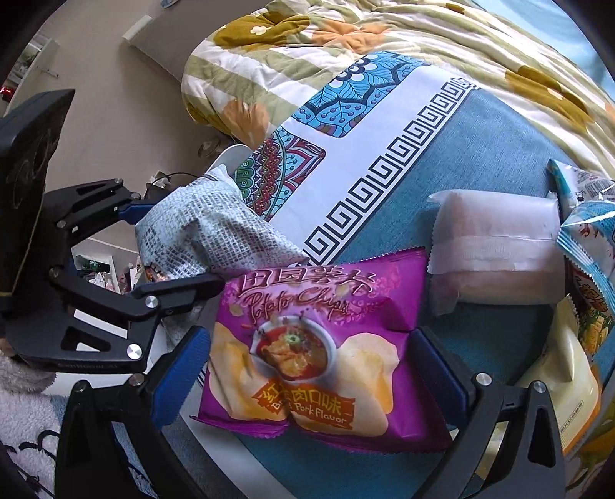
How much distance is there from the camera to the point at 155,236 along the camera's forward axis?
8.5 cm

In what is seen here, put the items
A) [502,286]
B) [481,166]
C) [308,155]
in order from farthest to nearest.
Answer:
[308,155], [481,166], [502,286]

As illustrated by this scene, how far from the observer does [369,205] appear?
145mm

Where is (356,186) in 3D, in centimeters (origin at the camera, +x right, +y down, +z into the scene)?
(3.3, -5.0, 15.1)

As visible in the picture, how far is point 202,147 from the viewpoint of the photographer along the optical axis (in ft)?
3.145

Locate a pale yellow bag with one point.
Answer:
(565,365)

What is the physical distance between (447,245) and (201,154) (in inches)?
48.03

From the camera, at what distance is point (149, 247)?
3.37 inches

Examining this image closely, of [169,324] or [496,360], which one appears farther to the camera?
[169,324]

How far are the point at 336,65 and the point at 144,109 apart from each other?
0.884 m

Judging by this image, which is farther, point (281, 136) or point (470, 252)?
point (281, 136)

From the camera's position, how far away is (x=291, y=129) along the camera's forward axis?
0.597 feet

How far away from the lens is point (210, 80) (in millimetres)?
550

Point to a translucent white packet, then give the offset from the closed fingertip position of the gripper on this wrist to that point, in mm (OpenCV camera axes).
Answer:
[496, 253], offset (86, -40, -46)

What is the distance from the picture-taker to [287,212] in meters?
0.166

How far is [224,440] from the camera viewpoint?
13.6 cm

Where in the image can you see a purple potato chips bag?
(315, 346)

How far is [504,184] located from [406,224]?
77mm

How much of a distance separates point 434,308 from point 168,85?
1226 mm

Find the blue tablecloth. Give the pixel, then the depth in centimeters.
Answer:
(481,154), 11.7 centimeters

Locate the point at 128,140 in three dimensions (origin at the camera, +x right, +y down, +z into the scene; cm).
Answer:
(-86.1, -57.8, 76.6)
